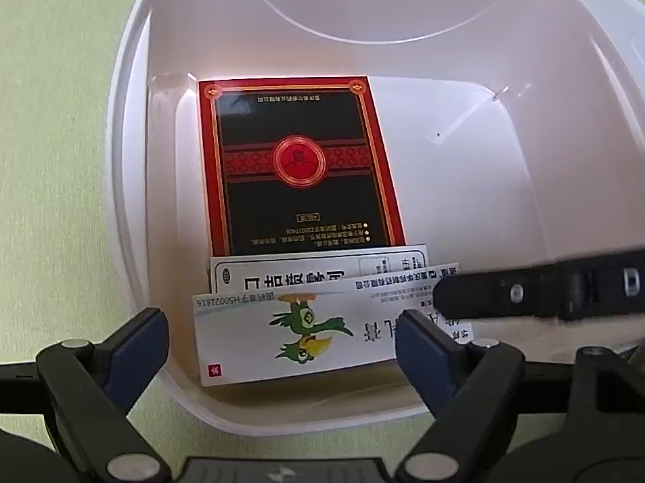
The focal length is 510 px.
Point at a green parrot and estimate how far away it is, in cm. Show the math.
Pixel: (300, 316)
Edges: (284, 296), (320, 353)
Size in pixels = sqrt((320 - 284)^2 + (353 - 296)^2) = 67 px
Actual size ≈ 2.9 cm
Depth = focal length * actual size / size in pixels = 510 * 2.9 / 67 = 22.1 cm
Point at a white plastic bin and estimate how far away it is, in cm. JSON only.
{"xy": [526, 149], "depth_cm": 34.9}
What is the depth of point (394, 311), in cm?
21.8
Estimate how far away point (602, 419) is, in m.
0.062
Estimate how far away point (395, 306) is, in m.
0.220
